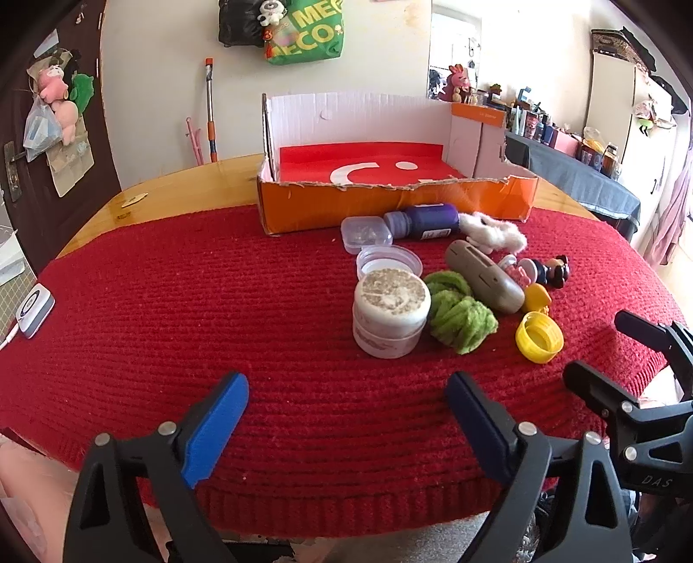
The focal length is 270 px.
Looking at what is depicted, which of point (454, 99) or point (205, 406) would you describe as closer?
point (205, 406)

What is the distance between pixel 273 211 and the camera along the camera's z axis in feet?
0.60

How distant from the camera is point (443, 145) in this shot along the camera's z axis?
345 millimetres

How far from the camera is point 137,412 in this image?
95mm

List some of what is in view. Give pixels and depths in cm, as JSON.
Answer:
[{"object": "purple bottle", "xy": [427, 219], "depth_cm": 18.0}, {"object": "grey case", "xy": [483, 276], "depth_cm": 12.3}, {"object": "yellow cap", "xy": [539, 337], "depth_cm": 12.4}, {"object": "wooden table", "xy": [182, 182], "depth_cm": 35.5}, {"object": "white jar", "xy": [390, 312], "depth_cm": 10.7}, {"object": "open orange cardboard box", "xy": [390, 203], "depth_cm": 18.5}]

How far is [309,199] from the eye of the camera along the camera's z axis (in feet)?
0.58

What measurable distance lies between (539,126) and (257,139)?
4.794ft

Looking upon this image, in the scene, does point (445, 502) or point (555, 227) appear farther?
point (555, 227)

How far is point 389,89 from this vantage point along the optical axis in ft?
3.21

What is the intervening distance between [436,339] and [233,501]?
0.12 metres

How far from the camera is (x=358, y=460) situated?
0.09 meters

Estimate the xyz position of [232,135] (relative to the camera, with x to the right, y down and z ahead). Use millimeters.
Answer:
(-560, -810, 1030)

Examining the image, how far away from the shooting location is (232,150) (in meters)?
1.09

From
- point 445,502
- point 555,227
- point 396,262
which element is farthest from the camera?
point 555,227

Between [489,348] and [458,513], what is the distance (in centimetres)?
8.6

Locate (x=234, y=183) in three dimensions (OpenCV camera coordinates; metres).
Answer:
(-0.154, -0.161, 0.317)

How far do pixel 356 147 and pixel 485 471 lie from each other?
38.6cm

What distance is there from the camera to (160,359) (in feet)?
0.39
